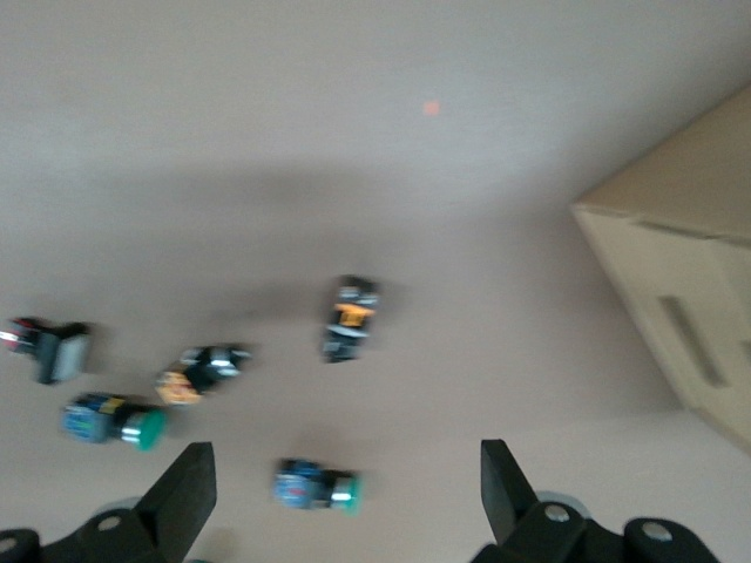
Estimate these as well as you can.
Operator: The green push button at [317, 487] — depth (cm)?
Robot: 42.6 cm
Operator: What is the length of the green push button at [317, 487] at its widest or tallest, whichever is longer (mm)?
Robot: 82 mm
